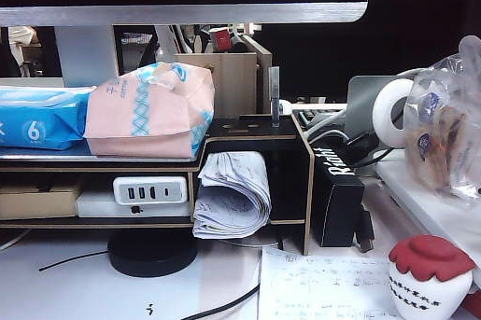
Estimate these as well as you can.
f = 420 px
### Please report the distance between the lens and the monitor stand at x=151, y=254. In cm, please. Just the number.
45.2

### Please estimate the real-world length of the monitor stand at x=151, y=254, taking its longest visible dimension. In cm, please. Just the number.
9.4

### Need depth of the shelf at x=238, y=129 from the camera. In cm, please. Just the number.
55.5

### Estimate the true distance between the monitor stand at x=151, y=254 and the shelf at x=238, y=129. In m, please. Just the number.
0.205

